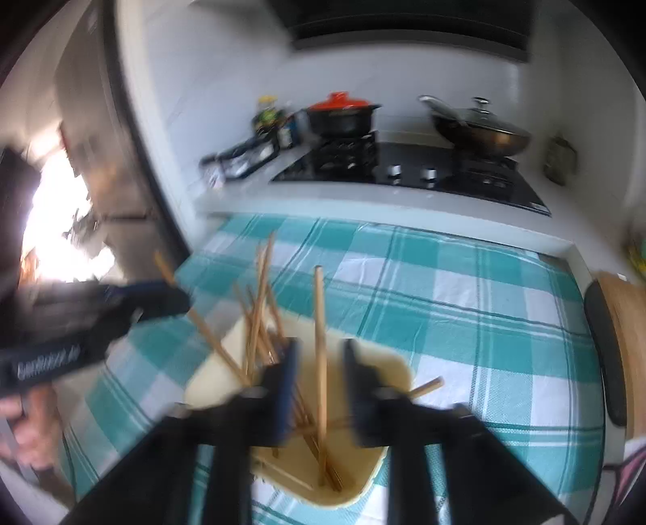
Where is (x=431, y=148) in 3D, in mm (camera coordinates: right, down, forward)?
(414, -482, 752)

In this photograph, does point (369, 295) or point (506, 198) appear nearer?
point (369, 295)

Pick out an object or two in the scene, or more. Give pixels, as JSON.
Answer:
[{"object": "cream utensil holder", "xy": [363, 476]}]

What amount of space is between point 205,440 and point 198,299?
1.401 feet

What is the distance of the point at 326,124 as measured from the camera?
624 millimetres

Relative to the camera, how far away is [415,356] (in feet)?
0.98

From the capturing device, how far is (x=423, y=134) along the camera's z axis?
793mm

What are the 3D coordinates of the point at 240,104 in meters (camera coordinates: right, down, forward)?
(-0.302, -0.677, 0.755)

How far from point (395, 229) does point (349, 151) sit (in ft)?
1.12

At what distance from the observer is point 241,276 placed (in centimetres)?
47.0

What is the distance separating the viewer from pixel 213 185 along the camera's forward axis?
2.263ft

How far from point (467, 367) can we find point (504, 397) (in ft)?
0.23

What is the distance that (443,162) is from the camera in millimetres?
631

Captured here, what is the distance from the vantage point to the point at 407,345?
313 mm

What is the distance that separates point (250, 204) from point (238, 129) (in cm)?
43.5

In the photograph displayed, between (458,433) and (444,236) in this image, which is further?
(444,236)

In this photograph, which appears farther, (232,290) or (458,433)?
(232,290)

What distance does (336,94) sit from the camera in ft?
1.95
